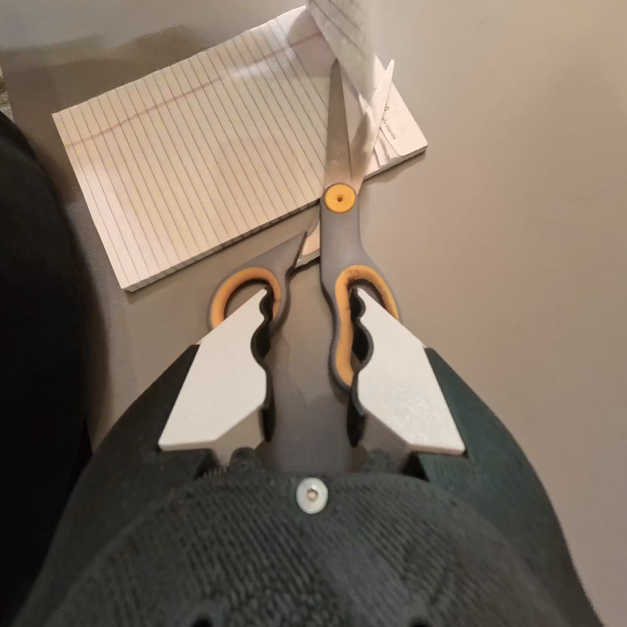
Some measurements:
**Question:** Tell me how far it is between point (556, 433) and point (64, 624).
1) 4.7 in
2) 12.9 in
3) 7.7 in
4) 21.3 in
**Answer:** 3) 7.7 in

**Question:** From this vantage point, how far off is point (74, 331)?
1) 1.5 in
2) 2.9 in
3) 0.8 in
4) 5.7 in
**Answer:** 4) 5.7 in

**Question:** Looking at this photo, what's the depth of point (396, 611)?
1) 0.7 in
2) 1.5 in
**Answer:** 2) 1.5 in

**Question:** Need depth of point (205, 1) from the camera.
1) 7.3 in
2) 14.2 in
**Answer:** 1) 7.3 in

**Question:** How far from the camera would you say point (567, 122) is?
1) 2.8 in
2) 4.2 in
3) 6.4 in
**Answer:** 3) 6.4 in

